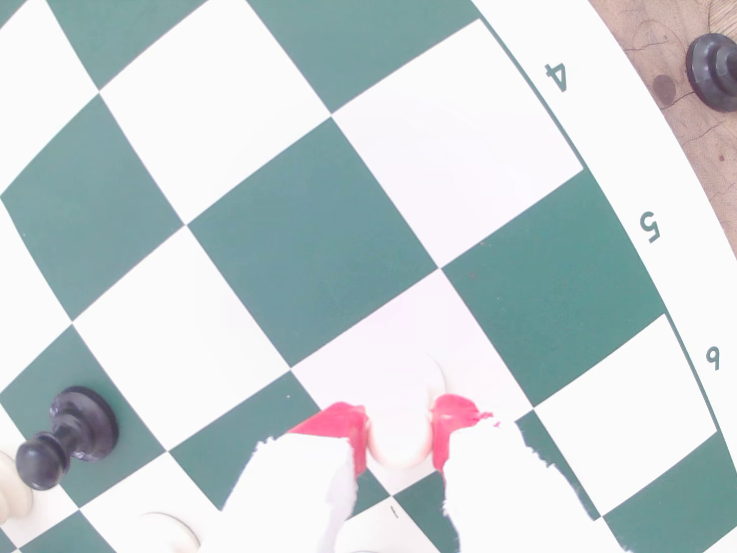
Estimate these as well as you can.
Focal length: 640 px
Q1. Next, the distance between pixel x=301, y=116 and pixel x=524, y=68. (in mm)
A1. Somewhere around 46 millimeters.

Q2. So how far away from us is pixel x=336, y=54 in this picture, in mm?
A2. Roughly 119 millimeters from the viewpoint.

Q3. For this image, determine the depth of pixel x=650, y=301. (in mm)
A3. Close to 126 millimeters.

